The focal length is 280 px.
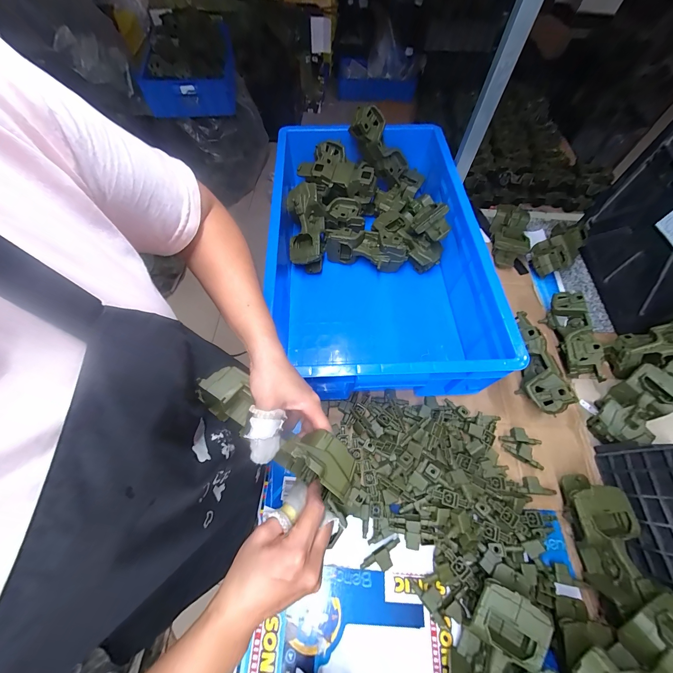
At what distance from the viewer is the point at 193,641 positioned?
0.21 meters

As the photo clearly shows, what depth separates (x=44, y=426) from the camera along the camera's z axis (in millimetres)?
149

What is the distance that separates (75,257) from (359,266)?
1.829ft

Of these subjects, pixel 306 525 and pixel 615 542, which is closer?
pixel 306 525

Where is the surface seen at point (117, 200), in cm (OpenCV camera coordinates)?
(-17.2, -10.7, 22.4)

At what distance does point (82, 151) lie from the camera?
19.2 centimetres

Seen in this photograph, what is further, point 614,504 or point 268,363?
point 614,504

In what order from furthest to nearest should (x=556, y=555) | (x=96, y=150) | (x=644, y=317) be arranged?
(x=644, y=317)
(x=556, y=555)
(x=96, y=150)

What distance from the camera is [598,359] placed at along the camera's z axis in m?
0.51

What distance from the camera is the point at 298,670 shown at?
0.38 meters

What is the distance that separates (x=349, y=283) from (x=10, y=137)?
576 millimetres

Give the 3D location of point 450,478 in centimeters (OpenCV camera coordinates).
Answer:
(17.5, 21.9, 43.9)

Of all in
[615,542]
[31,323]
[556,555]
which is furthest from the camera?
[556,555]

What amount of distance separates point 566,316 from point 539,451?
27.1cm

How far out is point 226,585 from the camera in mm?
226

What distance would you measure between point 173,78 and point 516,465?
1.94 m

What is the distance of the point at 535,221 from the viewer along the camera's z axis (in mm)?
783

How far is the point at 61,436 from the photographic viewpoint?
15.2 centimetres

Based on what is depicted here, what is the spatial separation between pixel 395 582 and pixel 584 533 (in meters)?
0.28

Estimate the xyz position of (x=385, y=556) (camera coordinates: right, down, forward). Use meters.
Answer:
(0.072, 0.325, 0.421)

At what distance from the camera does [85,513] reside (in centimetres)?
15.4

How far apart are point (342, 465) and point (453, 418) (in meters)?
0.30

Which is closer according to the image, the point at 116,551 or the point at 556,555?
the point at 116,551
